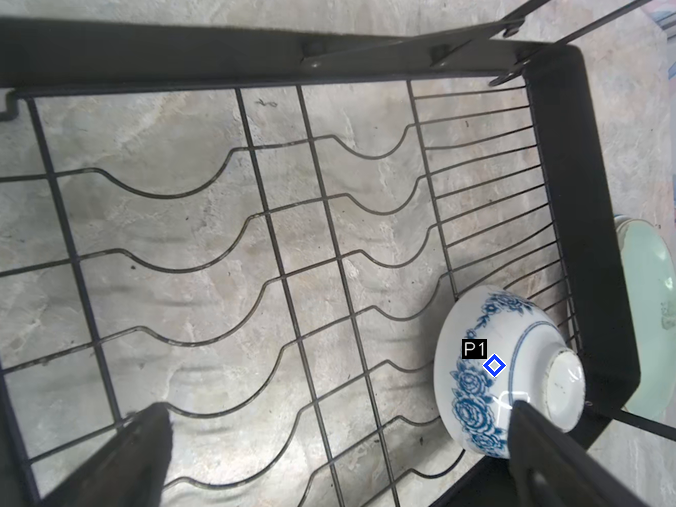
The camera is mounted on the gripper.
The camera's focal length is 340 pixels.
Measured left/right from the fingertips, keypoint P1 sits 102 mm right.
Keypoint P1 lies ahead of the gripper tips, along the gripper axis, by 98 mm.
